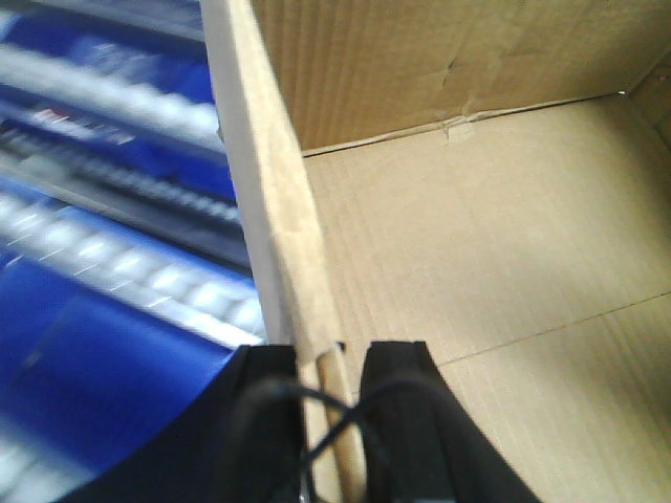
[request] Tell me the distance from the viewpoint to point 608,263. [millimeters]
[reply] 324 millimeters
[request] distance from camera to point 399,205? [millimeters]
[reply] 325 millimeters
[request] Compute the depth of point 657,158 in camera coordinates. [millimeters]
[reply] 361 millimeters
